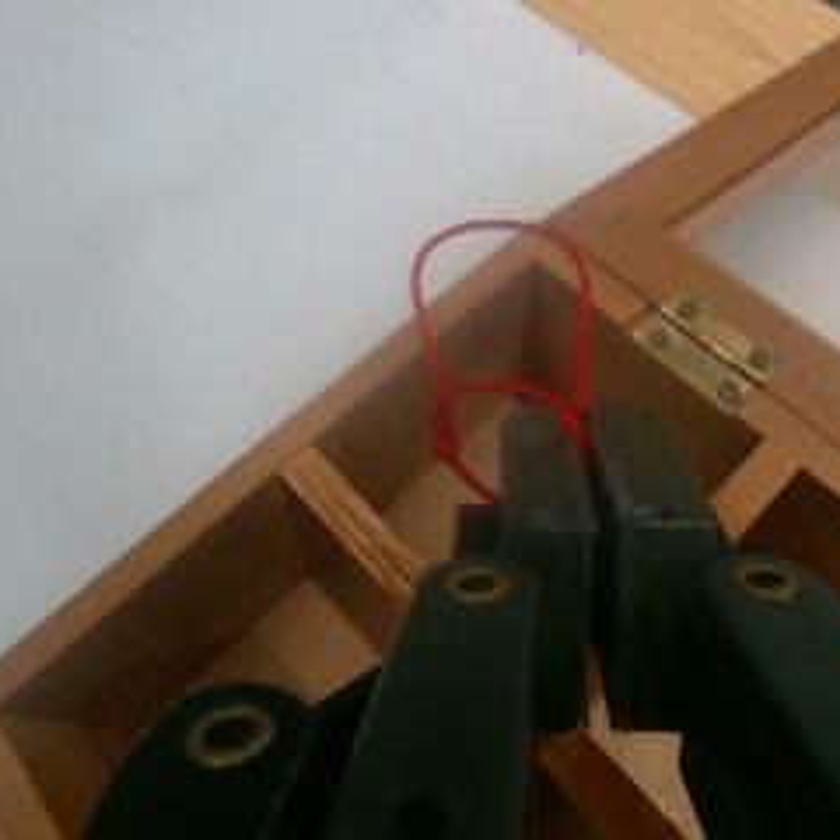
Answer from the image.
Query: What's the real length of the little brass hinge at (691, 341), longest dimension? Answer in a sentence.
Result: It's 2.4 centimetres long.
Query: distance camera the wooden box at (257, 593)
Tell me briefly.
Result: Looks like 15.6 centimetres.
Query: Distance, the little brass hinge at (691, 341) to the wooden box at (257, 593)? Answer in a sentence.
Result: I'd say 10.0 centimetres.
